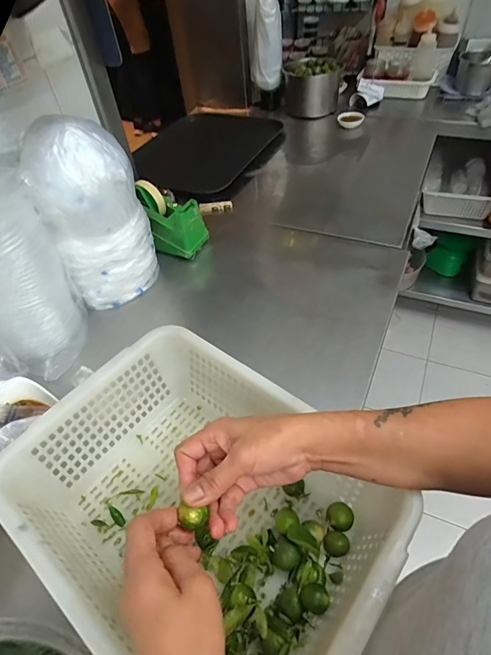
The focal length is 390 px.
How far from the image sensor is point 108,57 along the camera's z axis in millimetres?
714

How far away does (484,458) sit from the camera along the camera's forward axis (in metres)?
0.308

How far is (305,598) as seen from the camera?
347 millimetres

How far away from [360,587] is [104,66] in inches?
34.41

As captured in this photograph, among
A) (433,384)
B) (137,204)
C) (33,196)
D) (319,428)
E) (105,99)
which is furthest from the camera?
(433,384)

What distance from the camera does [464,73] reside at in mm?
1174

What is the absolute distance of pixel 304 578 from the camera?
36.3 cm

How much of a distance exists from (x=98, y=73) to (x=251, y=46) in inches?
25.57

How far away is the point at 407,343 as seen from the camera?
170.0cm

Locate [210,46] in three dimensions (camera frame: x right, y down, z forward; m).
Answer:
(-0.117, -0.940, 1.305)

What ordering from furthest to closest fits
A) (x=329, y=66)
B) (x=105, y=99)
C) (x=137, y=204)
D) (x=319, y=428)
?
(x=329, y=66) > (x=105, y=99) > (x=137, y=204) > (x=319, y=428)

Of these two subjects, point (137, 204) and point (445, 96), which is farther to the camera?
point (445, 96)

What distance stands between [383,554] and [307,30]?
4.949 feet

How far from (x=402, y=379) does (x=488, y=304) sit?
47.8 cm

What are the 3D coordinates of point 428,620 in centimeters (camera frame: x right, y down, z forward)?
(10.4, 16.6, 22.1)

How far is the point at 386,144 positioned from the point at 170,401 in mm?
1113

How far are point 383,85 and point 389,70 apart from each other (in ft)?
0.257

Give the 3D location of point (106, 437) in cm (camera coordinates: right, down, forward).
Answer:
(-17.1, 13.6, 48.0)

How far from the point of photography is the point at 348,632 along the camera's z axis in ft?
0.923

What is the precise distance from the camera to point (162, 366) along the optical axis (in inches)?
20.09

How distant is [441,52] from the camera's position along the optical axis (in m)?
1.236

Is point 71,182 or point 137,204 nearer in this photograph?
point 71,182

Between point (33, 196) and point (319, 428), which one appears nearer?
point (319, 428)
